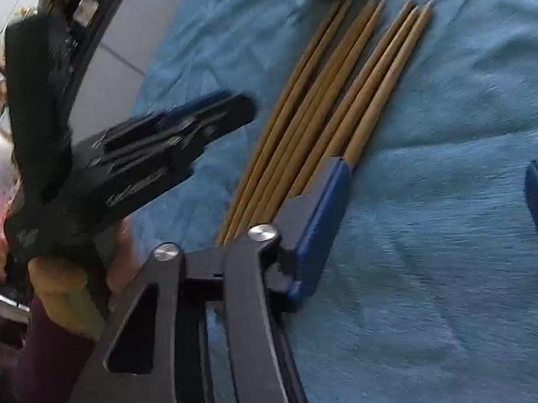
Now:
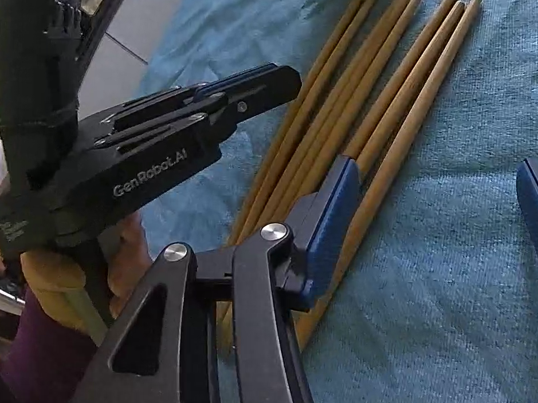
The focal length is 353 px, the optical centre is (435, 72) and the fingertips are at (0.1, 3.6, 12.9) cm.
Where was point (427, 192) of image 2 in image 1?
[387, 161]
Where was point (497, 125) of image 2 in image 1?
[441, 106]
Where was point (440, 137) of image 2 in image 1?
[398, 118]
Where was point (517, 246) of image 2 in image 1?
[457, 200]
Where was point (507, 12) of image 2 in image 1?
[454, 15]
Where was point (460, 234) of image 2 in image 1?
[412, 193]
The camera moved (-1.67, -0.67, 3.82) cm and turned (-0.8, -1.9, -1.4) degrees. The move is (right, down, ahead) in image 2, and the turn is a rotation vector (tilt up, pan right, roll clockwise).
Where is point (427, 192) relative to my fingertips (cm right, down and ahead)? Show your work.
Match in image 1: (387, 161)
Lens distortion: small
Corrected for the turn = (387, 161) rotated by (0.8, 1.9, 1.4) degrees = (397, 154)
Parallax in y = 154 - 192 = -38 px
Pixels from centre = 154 - 72 = 82 px
Depth = (focal length * move down - pixels from centre * move ahead) / parallax = (353 * (-0.67) - 82 * 3.82) / (-38) = (-236.51 - 313.24) / (-38) = -549.75 / (-38) = 14.5 cm
Right of the camera ~ -0.3 cm
Down from the camera ~ 5.2 cm
Offset = (right, down, depth) - fingertips = (-0.3, 5.2, 14.5) - (0.1, 3.6, 12.9) = (-0.4, 1.6, 1.6) cm
Between the fingers? no
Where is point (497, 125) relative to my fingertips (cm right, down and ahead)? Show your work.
Match in image 1: (441, 106)
Lens distortion: small
Corrected for the turn = (441, 106) rotated by (0.8, 1.9, 1.4) degrees = (452, 101)
Parallax in x = 452 - 497 = -45 px
Pixels from centre = 452 - 435 = 17 px
Depth = (focal length * move right - pixels from centre * move ahead) / parallax = (353 * (-1.67) - 17 * 3.82) / (-45) = (-589.51 - 64.94) / (-45) = -654.45 / (-45) = 14.5 cm
Right of the camera = (x - centre x) * depth / focal length = (497 - 435) * 14.5 / 353 = 2.5 cm
Down from the camera = (y - centre y) * depth / focal length = (125 - 72) * 14.5 / 353 = 2.2 cm
Offset = (right, down, depth) - fingertips = (2.5, 2.2, 14.5) - (0.1, 3.6, 12.9) = (2.4, -1.4, 1.6) cm
Between the fingers? no
